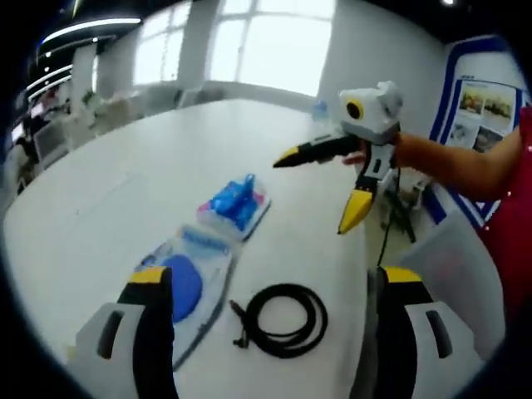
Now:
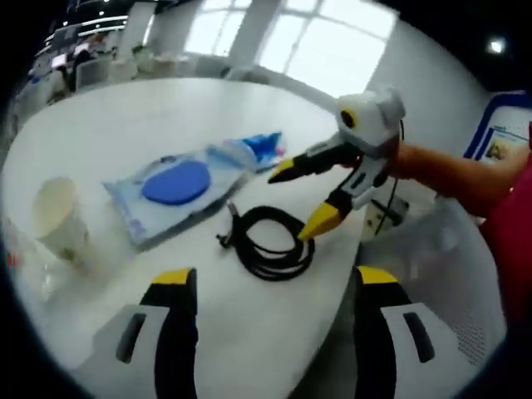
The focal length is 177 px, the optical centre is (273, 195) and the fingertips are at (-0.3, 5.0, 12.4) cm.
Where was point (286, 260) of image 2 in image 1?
[301, 336]
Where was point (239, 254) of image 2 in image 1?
[259, 345]
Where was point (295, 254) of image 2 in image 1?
[309, 326]
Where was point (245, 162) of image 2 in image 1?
[227, 238]
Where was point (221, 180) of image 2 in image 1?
[212, 275]
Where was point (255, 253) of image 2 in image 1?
[272, 341]
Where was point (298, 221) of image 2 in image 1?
[302, 288]
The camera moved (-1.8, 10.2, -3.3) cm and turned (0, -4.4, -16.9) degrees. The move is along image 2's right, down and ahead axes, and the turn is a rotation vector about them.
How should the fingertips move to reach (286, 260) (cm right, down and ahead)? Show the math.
Same point in image 1: (301, 336)
Lens distortion: too large to triangulate
Depth by eye ≈ 19.7 cm
Right of the camera ≈ 1.5 cm
Down from the camera ≈ 7.6 cm
Offset = (right, down, depth) − fingertips = (1.5, 7.6, 19.7) − (-0.3, 5.0, 12.4) = (1.8, 2.6, 7.3) cm
Between the fingers? no
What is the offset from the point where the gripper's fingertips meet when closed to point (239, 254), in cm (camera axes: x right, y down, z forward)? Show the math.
Same point in image 1: (259, 345)
Lens distortion: too large to triangulate
Depth by eye ≈ 18.2 cm
Right of the camera ≈ -3.6 cm
Down from the camera ≈ 6.4 cm
Offset = (right, down, depth) − fingertips = (-3.6, 6.4, 18.2) − (-0.3, 5.0, 12.4) = (-3.3, 1.4, 5.8) cm
Between the fingers? no
